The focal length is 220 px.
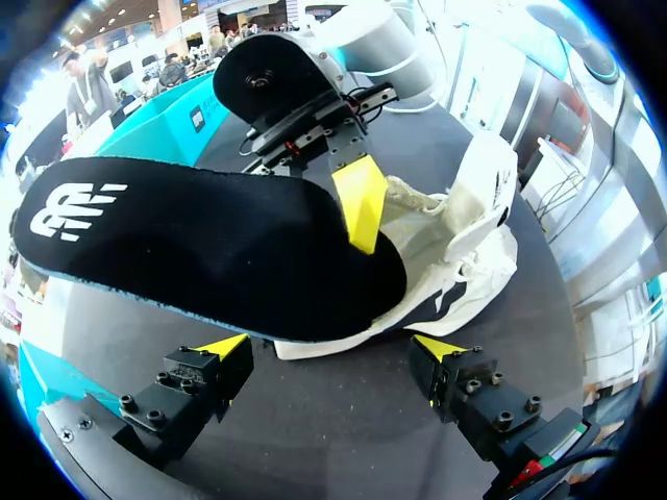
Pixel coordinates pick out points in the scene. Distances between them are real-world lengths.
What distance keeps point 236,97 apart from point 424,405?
0.295 metres

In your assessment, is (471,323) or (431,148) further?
(431,148)

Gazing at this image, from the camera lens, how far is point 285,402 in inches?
6.52

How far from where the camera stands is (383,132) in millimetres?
388

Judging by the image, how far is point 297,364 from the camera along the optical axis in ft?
0.608

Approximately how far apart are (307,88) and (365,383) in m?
0.241

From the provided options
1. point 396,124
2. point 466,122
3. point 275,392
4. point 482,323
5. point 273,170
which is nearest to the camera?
point 273,170

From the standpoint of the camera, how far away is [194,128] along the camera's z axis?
12.99 inches

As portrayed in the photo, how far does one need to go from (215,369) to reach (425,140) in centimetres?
48.2

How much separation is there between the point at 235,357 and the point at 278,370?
115 millimetres

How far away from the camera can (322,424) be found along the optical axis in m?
0.155

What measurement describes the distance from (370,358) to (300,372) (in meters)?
0.066

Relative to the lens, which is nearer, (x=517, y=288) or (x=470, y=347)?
(x=470, y=347)

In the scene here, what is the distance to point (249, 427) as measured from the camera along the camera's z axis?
150 mm

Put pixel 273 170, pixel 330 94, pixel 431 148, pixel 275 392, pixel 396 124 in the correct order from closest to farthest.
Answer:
pixel 330 94 < pixel 273 170 < pixel 275 392 < pixel 431 148 < pixel 396 124

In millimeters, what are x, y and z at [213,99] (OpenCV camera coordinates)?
(-291, -382, 381)

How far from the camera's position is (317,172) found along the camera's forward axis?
318 mm

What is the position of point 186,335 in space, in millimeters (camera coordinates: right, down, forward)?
(-161, 90, 194)

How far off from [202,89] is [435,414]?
26.56 inches

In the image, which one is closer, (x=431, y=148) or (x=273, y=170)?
(x=273, y=170)

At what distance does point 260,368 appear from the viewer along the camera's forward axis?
0.182 m

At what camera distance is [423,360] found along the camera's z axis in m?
0.081

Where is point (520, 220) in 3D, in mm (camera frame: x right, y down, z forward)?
(325, -60, 273)
